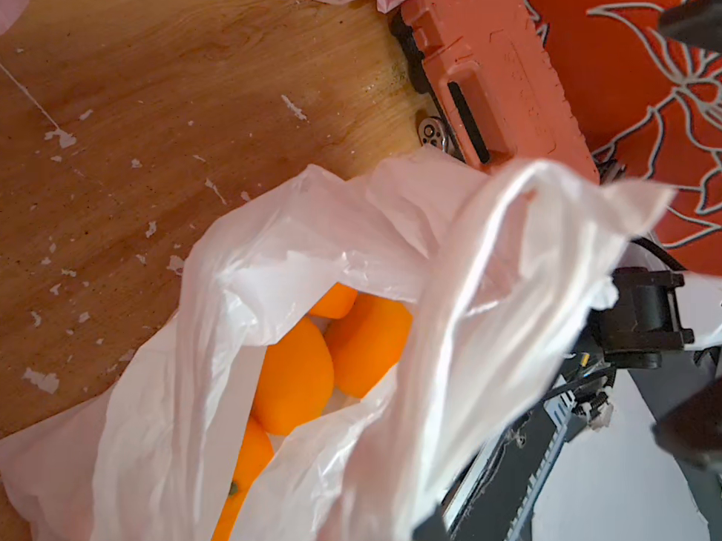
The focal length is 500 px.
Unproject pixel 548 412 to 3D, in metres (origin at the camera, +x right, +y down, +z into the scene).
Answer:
(0.203, 0.138, 0.550)

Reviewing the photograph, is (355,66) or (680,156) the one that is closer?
(355,66)

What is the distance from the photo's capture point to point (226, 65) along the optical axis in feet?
1.30

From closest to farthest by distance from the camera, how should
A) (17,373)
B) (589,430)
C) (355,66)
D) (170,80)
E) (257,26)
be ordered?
(17,373), (170,80), (257,26), (355,66), (589,430)

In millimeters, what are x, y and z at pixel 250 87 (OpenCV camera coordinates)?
(-91, -145, 406)

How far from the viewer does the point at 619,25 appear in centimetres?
62.4

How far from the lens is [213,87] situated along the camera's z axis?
1.270 feet

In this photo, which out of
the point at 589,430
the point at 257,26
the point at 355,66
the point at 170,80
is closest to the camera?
the point at 170,80

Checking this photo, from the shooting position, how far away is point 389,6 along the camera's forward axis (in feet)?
1.54

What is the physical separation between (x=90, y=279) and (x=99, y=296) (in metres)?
0.01

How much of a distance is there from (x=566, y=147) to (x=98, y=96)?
0.47 m

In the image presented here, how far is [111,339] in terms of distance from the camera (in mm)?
332

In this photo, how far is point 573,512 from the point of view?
548 mm

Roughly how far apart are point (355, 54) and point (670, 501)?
638 millimetres

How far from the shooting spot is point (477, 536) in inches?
18.65

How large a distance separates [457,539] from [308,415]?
218mm

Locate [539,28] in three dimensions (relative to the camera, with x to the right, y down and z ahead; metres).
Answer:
(0.271, -0.342, 0.694)

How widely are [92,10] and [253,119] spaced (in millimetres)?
132

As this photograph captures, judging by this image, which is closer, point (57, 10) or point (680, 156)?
point (57, 10)

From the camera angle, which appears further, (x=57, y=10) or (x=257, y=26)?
(x=257, y=26)

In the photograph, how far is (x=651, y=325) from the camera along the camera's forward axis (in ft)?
1.58

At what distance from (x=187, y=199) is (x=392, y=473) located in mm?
320

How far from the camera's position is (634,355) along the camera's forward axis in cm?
50.2
